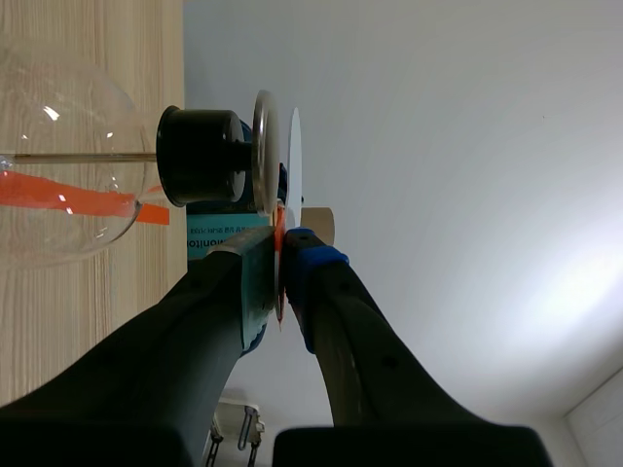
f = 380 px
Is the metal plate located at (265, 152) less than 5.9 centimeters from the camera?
Nope.

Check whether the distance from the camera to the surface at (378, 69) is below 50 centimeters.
Nope.

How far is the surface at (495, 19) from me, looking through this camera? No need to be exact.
78 centimeters.

